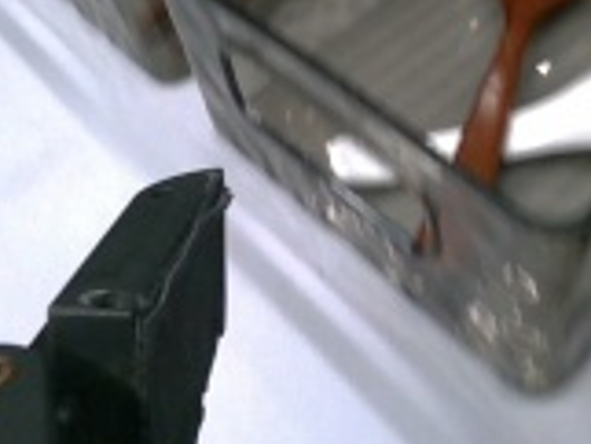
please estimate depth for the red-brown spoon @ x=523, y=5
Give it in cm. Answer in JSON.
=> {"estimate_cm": 27.2}
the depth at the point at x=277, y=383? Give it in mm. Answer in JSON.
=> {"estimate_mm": 222}
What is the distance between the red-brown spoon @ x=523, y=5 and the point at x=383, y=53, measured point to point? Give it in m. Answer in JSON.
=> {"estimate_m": 0.053}
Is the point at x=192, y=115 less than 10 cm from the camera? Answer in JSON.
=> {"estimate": false}
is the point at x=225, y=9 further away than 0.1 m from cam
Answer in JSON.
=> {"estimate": true}
